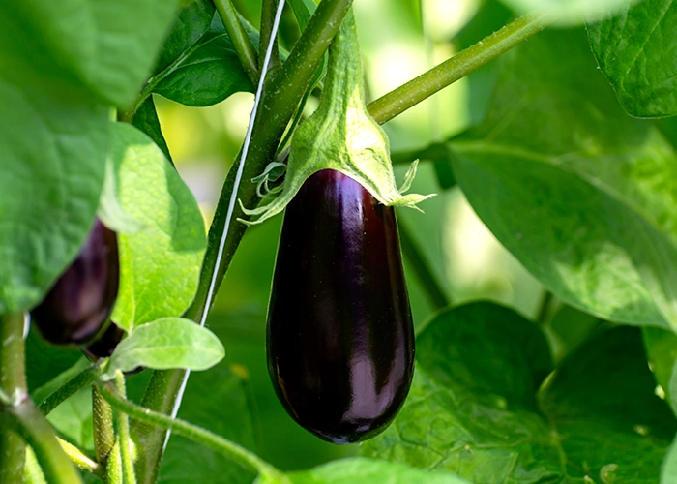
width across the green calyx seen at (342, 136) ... 7 cm
